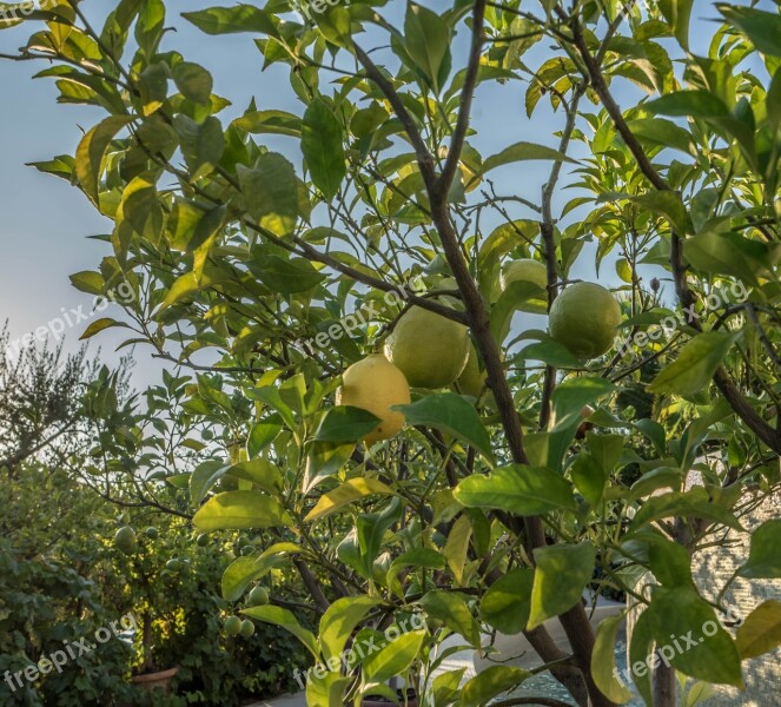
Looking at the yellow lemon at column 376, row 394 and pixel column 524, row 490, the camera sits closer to pixel column 524, row 490.
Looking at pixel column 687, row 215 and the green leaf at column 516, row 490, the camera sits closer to the green leaf at column 516, row 490.
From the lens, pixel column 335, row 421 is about 44 inches away.
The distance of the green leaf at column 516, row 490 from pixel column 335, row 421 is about 9 inches.
